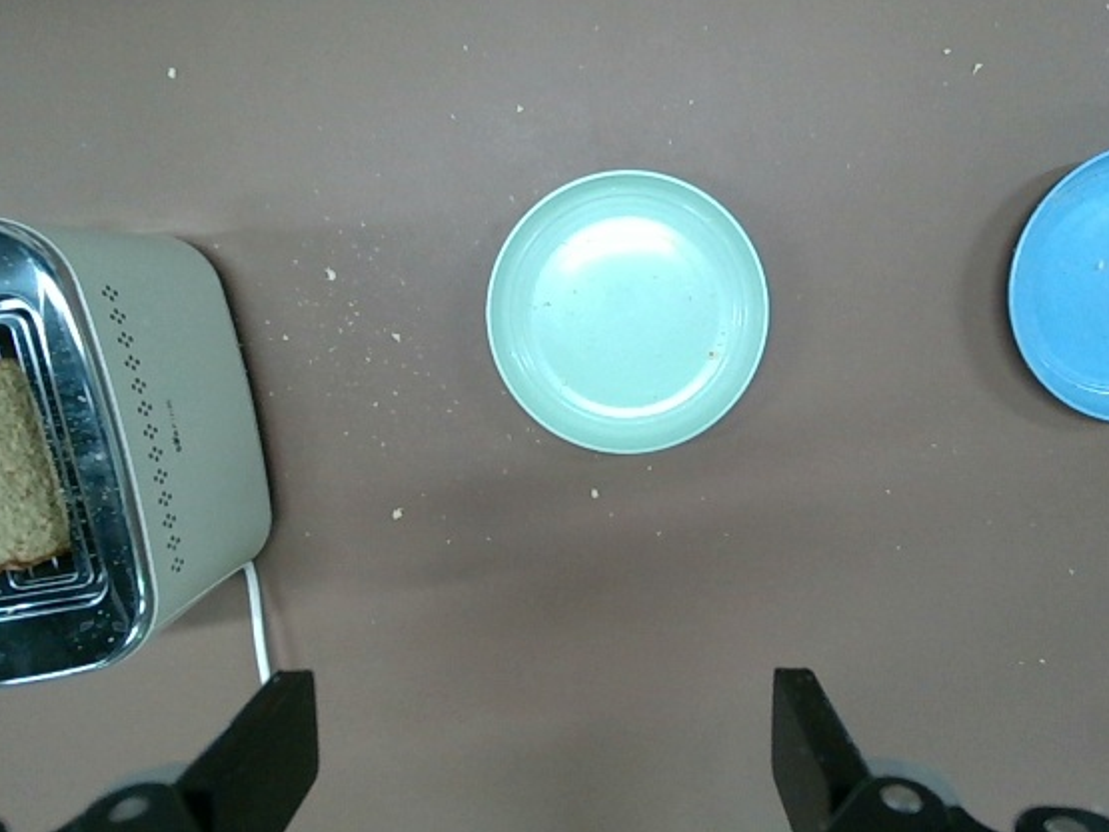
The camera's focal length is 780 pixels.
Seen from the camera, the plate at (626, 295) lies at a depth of 0.558m.
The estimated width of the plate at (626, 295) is 0.198m.
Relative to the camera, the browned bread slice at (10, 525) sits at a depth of 0.406m.
